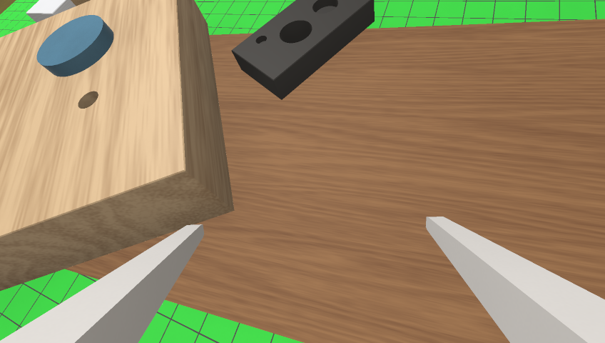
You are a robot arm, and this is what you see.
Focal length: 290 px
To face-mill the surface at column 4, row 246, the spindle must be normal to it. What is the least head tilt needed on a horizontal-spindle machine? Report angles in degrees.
0 deg
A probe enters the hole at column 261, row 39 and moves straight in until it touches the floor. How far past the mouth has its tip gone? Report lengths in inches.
0.2 inches
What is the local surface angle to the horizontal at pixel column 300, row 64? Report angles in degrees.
90 deg
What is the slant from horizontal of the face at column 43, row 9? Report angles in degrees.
1 deg
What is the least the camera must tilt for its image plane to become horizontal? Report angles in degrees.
31 deg
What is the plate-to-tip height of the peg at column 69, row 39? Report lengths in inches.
0.4 inches
